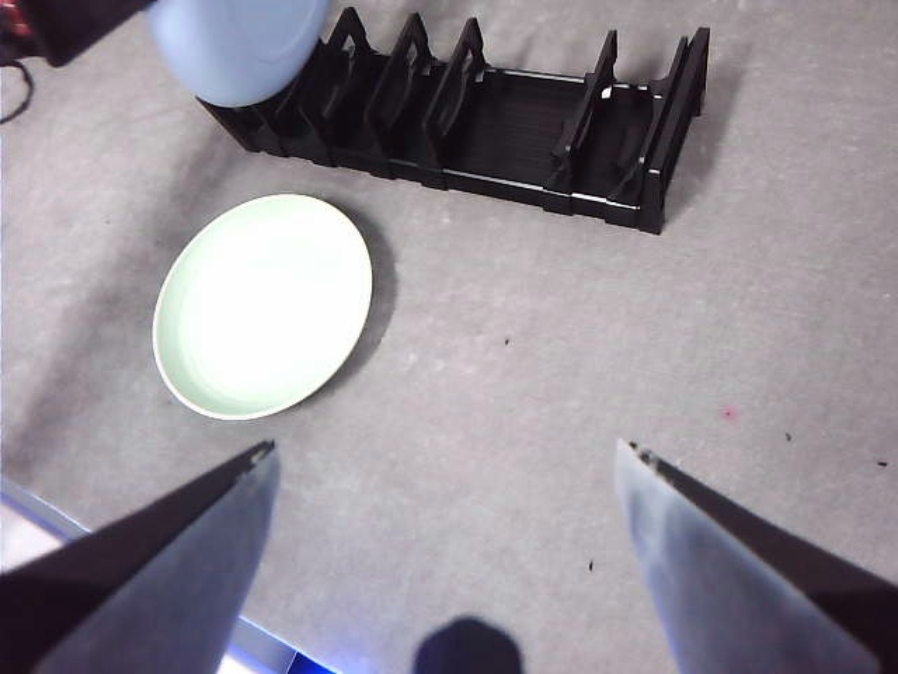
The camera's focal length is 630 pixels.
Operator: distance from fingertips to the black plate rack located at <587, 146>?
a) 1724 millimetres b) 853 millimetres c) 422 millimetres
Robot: c)
